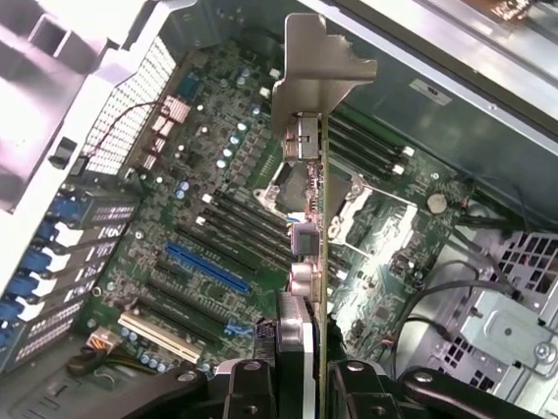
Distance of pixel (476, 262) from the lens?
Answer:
Looks like 40.2 cm.
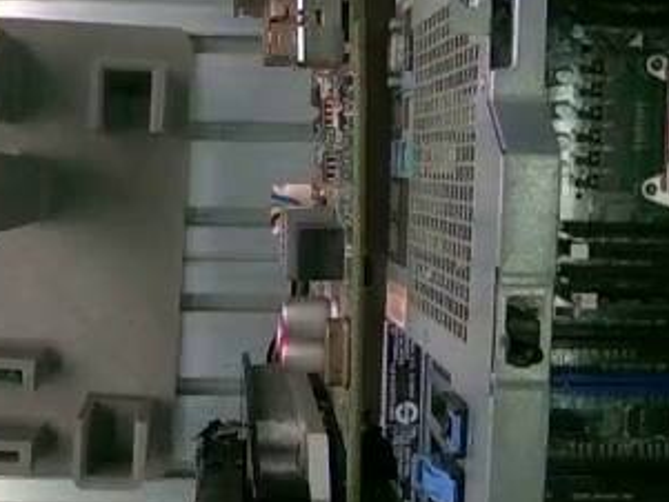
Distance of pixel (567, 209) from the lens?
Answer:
Looks like 40.4 cm.
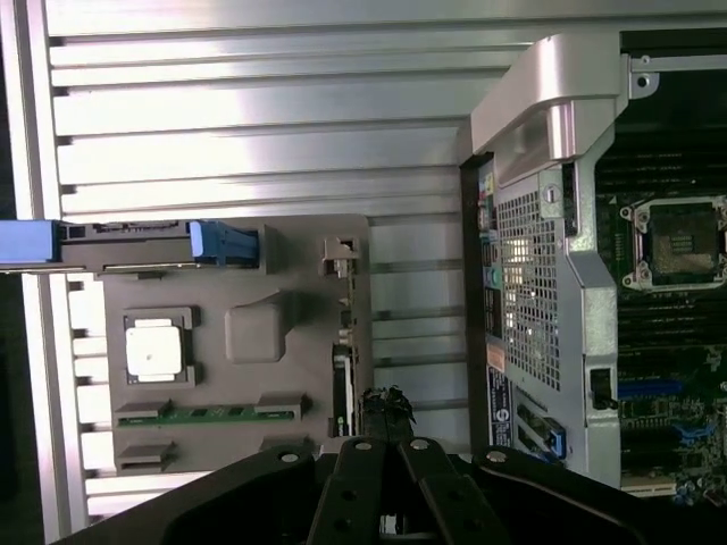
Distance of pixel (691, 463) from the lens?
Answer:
Looks like 37.0 cm.
